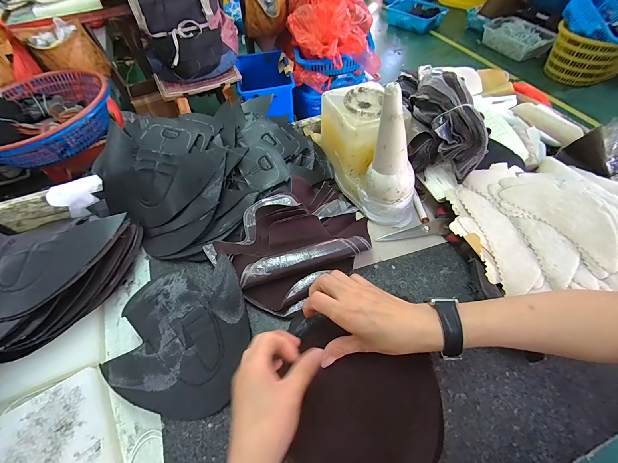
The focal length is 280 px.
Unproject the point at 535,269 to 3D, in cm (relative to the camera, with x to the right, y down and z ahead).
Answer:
(28.1, 4.7, 35.3)

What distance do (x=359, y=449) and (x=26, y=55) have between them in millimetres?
1686

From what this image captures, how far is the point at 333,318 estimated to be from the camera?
30.1 centimetres

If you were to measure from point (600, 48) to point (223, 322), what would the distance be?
258.0 cm

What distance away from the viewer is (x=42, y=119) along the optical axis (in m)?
1.075

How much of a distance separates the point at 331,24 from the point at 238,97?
48.6 centimetres

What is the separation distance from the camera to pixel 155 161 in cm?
44.3

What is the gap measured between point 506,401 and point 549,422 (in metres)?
0.040

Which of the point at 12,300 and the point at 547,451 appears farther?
the point at 12,300

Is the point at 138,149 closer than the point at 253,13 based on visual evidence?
Yes

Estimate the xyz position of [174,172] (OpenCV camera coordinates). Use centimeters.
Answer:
(-20.8, -9.2, 44.1)

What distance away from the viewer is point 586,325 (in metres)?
0.253

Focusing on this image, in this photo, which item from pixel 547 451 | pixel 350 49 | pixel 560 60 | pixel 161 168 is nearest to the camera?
pixel 547 451

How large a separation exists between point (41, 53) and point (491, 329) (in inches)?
65.34

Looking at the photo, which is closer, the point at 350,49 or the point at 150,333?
the point at 150,333

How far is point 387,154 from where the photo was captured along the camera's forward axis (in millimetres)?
364

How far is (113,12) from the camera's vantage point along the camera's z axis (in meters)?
1.145

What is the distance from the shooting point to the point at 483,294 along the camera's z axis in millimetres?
350

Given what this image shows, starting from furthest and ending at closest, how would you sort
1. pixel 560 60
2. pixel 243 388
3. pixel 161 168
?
pixel 560 60, pixel 161 168, pixel 243 388

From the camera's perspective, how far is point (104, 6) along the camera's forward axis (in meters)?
1.118

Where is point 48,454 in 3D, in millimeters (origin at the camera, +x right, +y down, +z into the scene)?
(-261, 224, 285)

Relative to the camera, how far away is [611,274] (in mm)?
343

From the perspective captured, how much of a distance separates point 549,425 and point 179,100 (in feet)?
4.720
